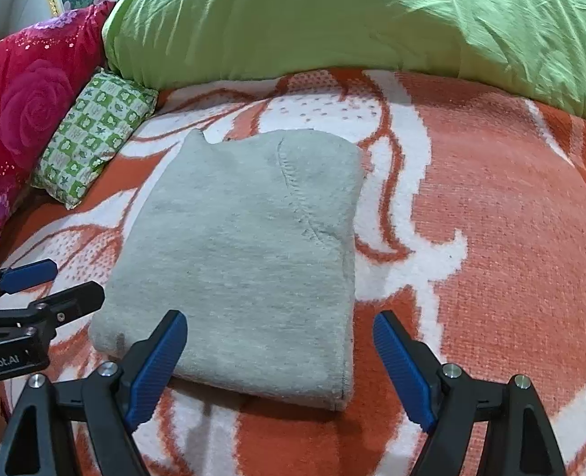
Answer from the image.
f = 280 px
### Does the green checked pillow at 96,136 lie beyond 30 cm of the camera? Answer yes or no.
yes

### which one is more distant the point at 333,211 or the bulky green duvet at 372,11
the bulky green duvet at 372,11

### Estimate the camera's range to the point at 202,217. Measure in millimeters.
230 mm

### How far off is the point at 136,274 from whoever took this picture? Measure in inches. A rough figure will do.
8 in

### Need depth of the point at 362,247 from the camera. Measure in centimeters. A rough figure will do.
26 cm

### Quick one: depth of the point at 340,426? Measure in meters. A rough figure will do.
0.16 m

